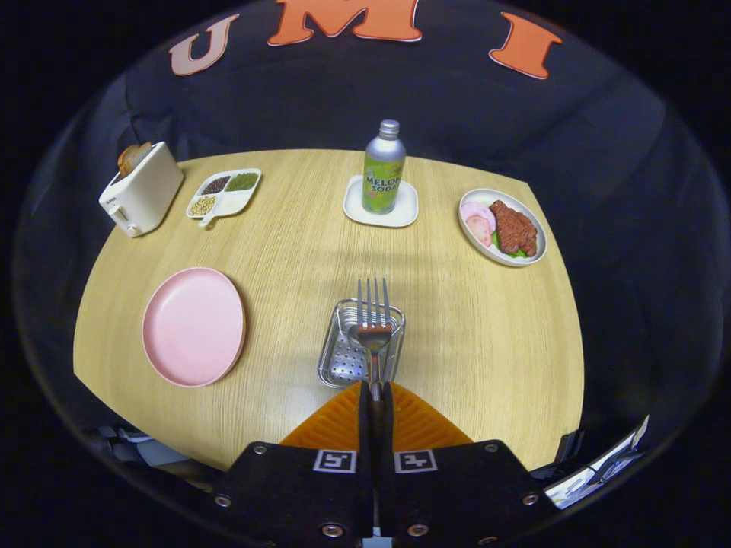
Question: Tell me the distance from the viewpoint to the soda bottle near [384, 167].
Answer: That's 325mm.

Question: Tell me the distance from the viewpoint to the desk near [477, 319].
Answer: That's 348mm.

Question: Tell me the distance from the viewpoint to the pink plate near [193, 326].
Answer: That's 318mm.

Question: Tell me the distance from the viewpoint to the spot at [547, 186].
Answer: That's 574mm.

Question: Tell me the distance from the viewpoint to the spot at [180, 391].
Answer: That's 269mm.

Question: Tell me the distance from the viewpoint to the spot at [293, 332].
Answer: That's 333mm.

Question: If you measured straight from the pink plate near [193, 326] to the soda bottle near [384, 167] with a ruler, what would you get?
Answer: About 399mm apart.

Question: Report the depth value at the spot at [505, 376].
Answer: Looks like 299mm.

